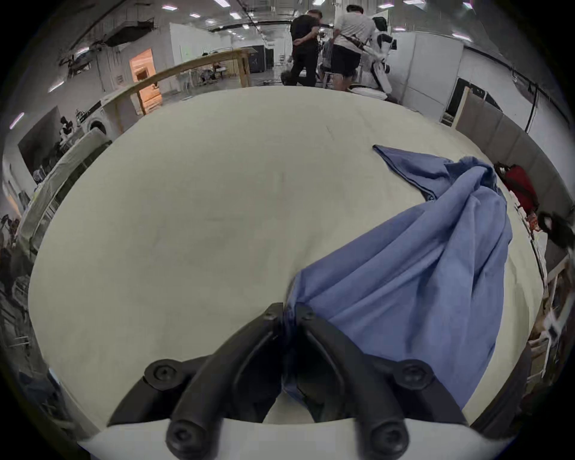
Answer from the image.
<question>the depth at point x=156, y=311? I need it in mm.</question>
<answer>106 millimeters</answer>
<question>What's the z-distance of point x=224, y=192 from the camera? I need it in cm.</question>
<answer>18.2 centimeters</answer>
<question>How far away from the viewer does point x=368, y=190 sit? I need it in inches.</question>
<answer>7.3 inches</answer>
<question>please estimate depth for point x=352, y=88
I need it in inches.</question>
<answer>66.7 inches</answer>
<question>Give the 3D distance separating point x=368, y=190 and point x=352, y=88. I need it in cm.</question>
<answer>256.2 centimeters</answer>
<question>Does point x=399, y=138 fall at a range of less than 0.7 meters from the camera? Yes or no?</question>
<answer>yes</answer>
